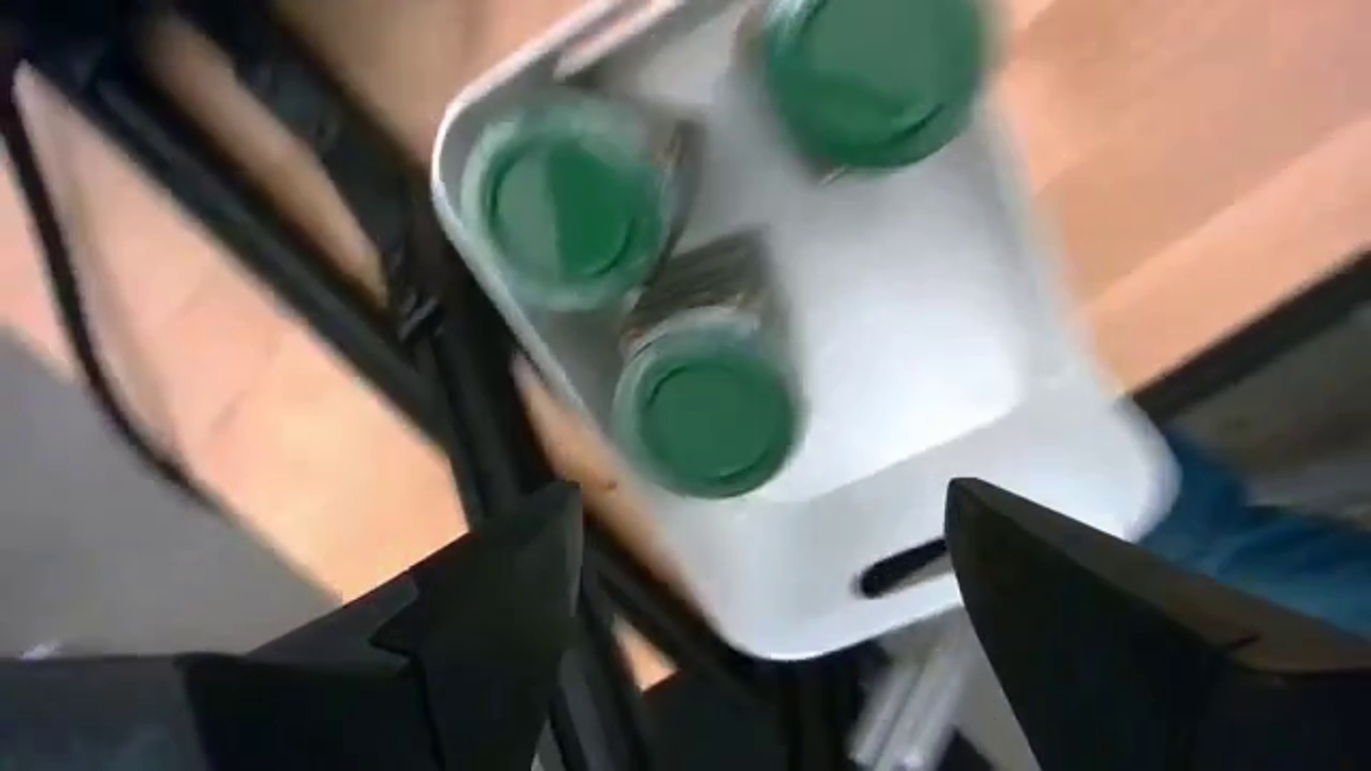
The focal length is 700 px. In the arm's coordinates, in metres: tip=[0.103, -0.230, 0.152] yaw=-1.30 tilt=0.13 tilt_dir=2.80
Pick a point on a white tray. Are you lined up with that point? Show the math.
White tray: at (941, 386)
Going straight down, the gripper lands at: (753, 375)
Gap right in the image ≈ 0.075 m
Gap up in the image ≈ -0.051 m
Image right, in the arm's axes = (cos(yaw), sin(yaw)) = (cos(-1.30), sin(-1.30)) = (0.267, -0.964)
Image up, in the arm's axes = (-sin(yaw), cos(yaw)) = (0.964, 0.267)
Move = gap right · image right + gap up · image up = 0.075 · (0.267, -0.964) + (-0.051) · (0.964, 0.267) = (-0.029, -0.086) m
New position = tip + move = (0.103, -0.230) + (-0.029, -0.086) = (0.074, -0.316) m
Distance to move = √((-0.029)² + (-0.086)²) = 0.091 m
Lined up (within 0.02 m)? 0.091 ≥ 0.02, so no
